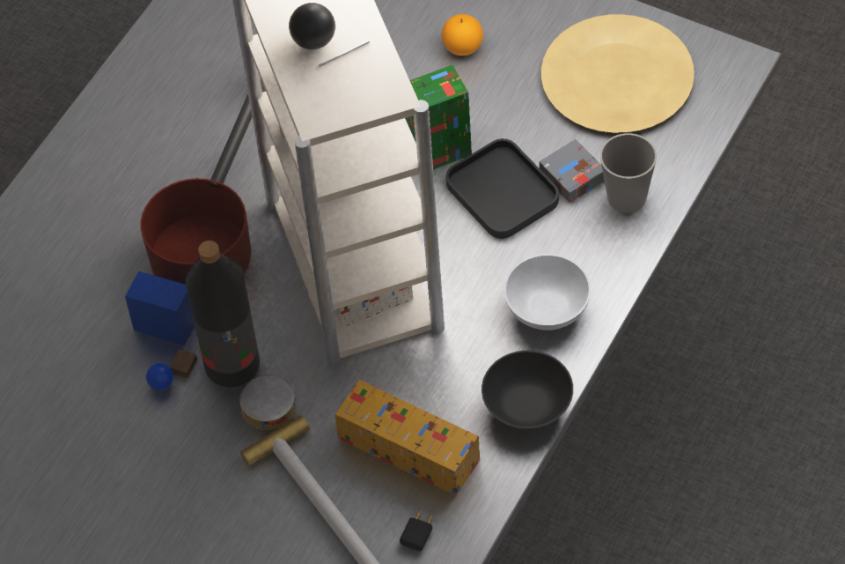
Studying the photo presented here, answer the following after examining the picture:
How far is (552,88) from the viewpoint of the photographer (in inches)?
162.79

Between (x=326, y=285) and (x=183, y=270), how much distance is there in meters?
0.313

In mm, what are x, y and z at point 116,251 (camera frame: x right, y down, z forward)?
(-499, -50, 4002)

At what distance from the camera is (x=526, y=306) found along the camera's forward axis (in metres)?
3.896

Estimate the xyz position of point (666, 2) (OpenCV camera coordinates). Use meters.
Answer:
(0.532, -0.608, 5.340)

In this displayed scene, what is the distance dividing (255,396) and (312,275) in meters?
0.251

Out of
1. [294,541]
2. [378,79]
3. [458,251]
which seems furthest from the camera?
[458,251]

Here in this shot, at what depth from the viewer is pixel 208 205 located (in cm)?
401.2

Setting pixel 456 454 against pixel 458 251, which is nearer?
pixel 456 454

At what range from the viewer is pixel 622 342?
190.71 inches

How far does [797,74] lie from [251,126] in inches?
60.39

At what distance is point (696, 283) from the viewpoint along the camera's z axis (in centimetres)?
491.6

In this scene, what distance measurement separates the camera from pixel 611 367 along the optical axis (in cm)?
481.1

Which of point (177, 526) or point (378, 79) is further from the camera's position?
point (177, 526)

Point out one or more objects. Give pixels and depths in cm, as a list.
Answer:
- box (160, 307): 382.0 cm
- plate (617, 73): 415.9 cm

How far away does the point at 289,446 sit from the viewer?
3.753 meters

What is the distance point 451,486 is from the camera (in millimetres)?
3693

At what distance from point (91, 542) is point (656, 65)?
126.4 cm
